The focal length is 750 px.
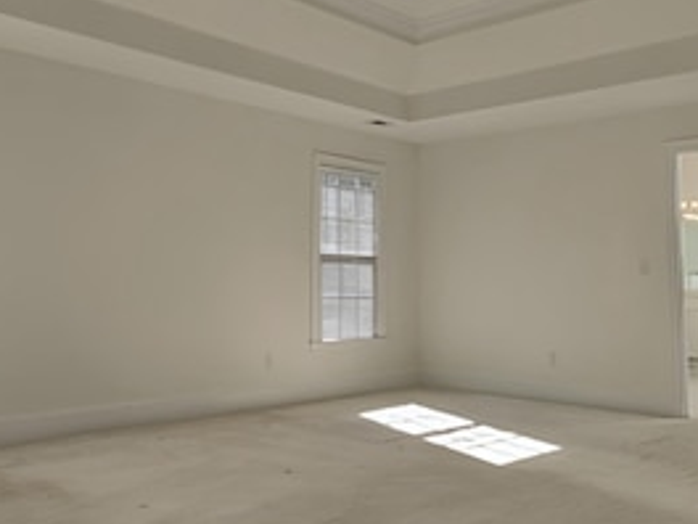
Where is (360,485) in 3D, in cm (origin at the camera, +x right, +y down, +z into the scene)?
(7, 113, 392)

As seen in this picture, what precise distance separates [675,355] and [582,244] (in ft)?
3.84

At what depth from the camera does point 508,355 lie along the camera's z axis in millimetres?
6935

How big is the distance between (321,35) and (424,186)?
247cm

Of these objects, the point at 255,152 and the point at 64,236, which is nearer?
the point at 64,236

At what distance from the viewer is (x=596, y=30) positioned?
208 inches

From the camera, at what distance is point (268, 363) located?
6.30m

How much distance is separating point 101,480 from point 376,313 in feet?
12.2

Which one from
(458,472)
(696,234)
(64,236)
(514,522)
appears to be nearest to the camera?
(514,522)

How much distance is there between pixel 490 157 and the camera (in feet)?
23.2

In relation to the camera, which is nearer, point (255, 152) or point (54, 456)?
point (54, 456)

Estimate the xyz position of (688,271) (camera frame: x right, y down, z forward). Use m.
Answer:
(4.90, 0.10, 10.64)

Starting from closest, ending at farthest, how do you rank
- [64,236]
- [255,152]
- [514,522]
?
1. [514,522]
2. [64,236]
3. [255,152]

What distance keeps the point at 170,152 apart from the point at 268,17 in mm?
1275

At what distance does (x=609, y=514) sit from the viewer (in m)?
3.44

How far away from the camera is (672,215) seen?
586cm

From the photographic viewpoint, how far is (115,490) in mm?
3791

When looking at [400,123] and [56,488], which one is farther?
[400,123]

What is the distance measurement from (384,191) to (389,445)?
10.2 feet

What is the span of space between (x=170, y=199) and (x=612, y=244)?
143 inches

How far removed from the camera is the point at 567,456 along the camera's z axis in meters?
4.57

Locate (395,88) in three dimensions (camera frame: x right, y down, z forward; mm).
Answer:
(419, -1555, 6516)

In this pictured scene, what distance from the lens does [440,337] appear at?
7488 mm
